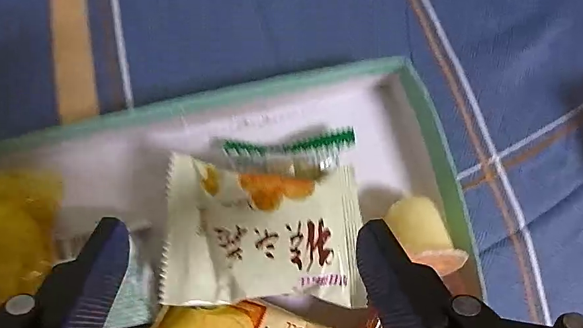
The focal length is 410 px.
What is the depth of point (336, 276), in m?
0.161
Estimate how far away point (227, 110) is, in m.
0.218
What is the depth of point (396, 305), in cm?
7.9
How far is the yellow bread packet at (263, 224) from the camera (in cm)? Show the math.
Real span ≈ 5.4 cm
Edges: (262, 297), (264, 173)
Span in the image = √((264 − 262)² + (297 − 173)²) = 124 px
Distance = focal length × real span ÷ span in the image = 410 × 5.4 ÷ 124 = 17.9 cm
